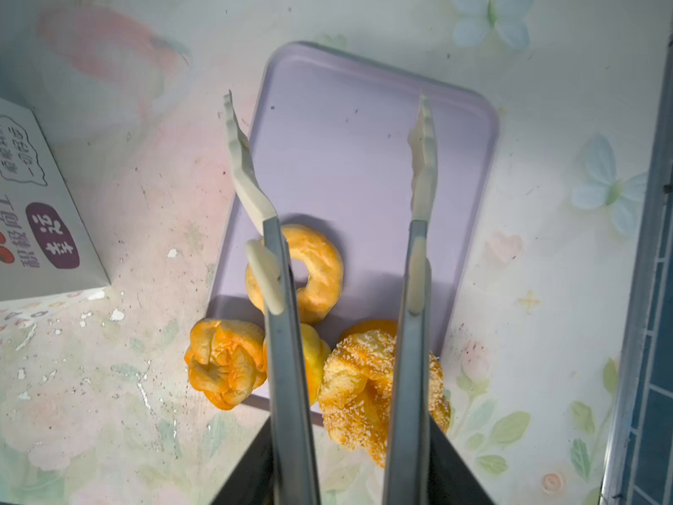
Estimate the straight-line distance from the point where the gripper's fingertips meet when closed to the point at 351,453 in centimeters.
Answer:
29.1

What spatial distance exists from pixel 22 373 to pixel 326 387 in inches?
14.80

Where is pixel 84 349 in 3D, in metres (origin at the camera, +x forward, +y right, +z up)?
(0.342, -0.298, -0.108)

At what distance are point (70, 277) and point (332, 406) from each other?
0.292 metres

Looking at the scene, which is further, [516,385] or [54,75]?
[54,75]

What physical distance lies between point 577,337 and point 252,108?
45.8 cm

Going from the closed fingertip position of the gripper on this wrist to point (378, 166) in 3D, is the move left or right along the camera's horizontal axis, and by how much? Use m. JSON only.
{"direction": "right", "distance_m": 0.048}

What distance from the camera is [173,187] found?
13.48 inches

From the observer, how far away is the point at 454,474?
0.213 ft

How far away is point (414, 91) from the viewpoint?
334mm

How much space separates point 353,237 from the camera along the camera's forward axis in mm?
331

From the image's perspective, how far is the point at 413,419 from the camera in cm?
7.2

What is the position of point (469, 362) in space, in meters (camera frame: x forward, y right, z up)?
(0.327, 0.158, -0.123)

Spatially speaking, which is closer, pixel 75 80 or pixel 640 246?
pixel 640 246

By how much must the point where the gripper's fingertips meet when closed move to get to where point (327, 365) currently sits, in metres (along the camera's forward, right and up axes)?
(0.167, -0.010, -0.043)

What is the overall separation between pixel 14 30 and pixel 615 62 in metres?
0.699

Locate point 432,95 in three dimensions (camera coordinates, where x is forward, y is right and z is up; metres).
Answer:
(0.333, 0.112, 0.169)

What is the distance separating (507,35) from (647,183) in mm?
232

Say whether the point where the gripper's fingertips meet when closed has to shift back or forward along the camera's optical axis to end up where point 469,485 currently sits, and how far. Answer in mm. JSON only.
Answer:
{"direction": "back", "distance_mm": 30}

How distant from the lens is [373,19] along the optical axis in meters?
0.339

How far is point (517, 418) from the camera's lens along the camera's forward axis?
1.061ft

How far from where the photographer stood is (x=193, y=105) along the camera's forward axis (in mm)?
344

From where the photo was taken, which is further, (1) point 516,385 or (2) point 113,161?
(2) point 113,161

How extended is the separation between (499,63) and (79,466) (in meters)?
0.669

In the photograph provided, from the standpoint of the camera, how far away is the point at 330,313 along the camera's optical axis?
1.082ft
